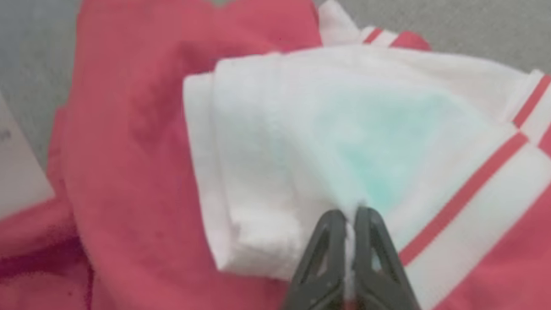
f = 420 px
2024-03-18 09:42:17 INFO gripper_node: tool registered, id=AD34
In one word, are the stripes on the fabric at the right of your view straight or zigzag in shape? Straight
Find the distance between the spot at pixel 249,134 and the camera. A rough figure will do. 11 cm
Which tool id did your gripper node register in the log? The id is AD34.
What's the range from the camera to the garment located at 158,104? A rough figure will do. 13 cm
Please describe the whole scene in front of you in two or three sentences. Crumpled red fabric and white fabric with red stripes are heaped on a grey surface. A white piece with a pale green area lies on top, and dark gripper fingers reach in from the bottom edge. The picture is rather blurry, and a pale object is partly visible at the left edge.
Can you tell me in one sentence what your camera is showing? My camera shows a dark gripper at a white piece of fabric with a pale green patch, lying among red and striped cloth on a grey surface.
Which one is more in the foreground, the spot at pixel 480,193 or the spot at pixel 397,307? The spot at pixel 397,307
